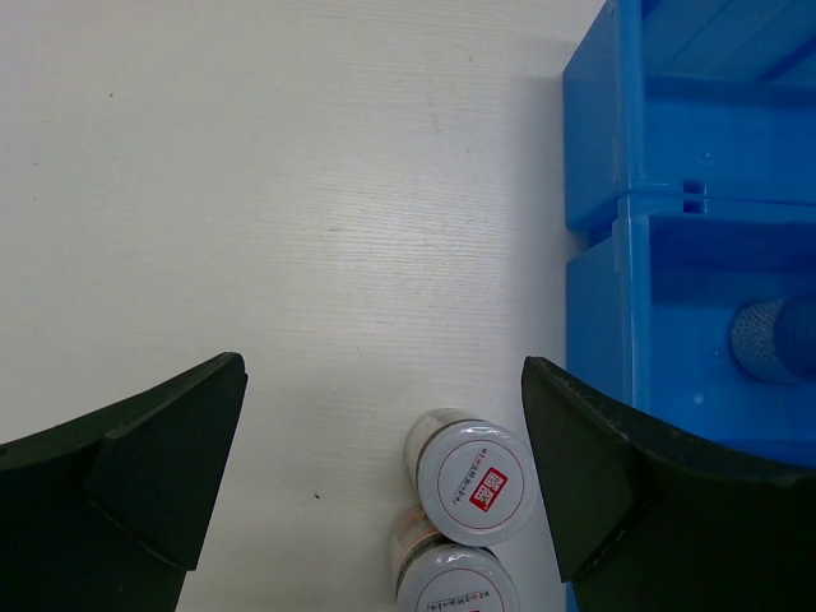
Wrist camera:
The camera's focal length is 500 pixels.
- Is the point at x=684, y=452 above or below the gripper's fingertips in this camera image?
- The point at x=684, y=452 appears below the gripper's fingertips in the camera image.
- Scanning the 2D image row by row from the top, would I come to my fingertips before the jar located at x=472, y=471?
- Yes.
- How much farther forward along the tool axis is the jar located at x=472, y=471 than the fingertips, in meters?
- The jar located at x=472, y=471 is 0.016 m ahead.
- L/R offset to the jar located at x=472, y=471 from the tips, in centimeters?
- 4.3 cm right, approximately.
